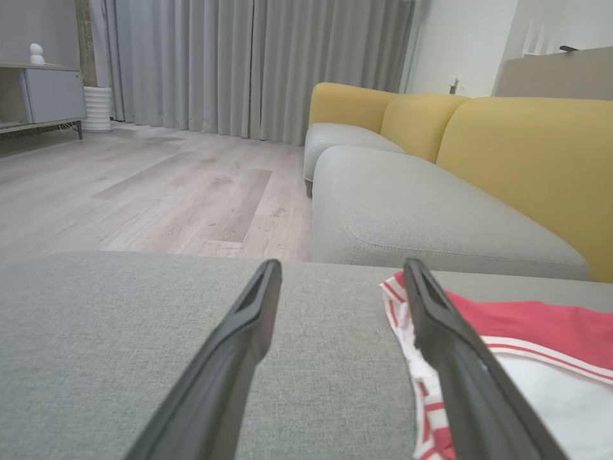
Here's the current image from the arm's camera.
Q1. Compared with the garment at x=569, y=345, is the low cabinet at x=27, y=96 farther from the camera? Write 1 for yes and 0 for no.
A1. 1

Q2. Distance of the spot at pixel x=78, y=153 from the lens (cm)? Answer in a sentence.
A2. The distance from the camera to the spot at pixel x=78, y=153 is 212.1 centimeters.

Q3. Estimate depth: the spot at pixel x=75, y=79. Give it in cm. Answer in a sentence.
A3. The spot at pixel x=75, y=79 appears at a camera distance of 231.7 centimeters.

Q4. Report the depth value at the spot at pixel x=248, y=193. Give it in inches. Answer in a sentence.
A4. Along the camera's viewing axis, the spot at pixel x=248, y=193 is 69.8 inches out.

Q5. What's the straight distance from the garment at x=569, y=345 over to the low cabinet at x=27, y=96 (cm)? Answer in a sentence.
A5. Taking depth into account, the garment at x=569, y=345 and the low cabinet at x=27, y=96 are 268.8 centimeters apart.

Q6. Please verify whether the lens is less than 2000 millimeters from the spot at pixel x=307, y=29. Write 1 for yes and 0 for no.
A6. 0

